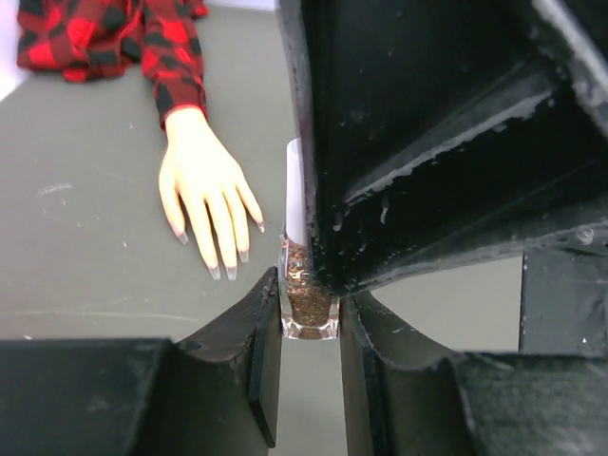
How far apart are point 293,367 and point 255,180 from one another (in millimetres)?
207

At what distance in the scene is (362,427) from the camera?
68 mm

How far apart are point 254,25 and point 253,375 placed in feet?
2.108

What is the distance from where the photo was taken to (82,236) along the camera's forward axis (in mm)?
386

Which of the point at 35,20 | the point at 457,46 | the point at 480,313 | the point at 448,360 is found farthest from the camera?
the point at 35,20

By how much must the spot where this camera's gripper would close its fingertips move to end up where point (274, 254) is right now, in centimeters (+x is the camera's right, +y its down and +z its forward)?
(-3.4, 0.5, 20.9)

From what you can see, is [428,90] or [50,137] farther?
[50,137]

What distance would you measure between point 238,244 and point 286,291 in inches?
9.71

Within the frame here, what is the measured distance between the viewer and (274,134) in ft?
1.482

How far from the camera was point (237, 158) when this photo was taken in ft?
1.423

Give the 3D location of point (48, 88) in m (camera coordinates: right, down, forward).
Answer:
(-0.382, -0.205, 0.538)

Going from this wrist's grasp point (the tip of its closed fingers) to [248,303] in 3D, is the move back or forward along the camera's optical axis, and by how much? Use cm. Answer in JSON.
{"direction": "back", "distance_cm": 4.4}

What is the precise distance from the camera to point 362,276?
92 mm

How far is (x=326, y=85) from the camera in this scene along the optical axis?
0.213 feet

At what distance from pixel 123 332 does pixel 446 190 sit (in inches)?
13.08

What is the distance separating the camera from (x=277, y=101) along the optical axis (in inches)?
19.17

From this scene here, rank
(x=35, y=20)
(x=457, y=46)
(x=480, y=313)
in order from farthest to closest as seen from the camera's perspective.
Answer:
(x=35, y=20) → (x=480, y=313) → (x=457, y=46)

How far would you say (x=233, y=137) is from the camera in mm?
454

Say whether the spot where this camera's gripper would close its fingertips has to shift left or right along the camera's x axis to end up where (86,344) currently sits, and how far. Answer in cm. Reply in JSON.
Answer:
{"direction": "left", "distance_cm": 2.2}

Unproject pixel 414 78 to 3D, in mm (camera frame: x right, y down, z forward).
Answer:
(17, -25, 61)

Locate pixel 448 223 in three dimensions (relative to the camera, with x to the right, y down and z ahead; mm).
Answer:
(28, -1, 74)

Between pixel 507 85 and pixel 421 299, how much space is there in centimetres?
28.9

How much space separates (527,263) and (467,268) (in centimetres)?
5.4

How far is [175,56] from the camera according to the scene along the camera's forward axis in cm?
50.5

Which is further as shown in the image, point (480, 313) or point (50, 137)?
point (50, 137)

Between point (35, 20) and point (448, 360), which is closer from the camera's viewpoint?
point (448, 360)

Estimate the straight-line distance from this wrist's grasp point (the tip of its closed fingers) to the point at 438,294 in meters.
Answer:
0.212
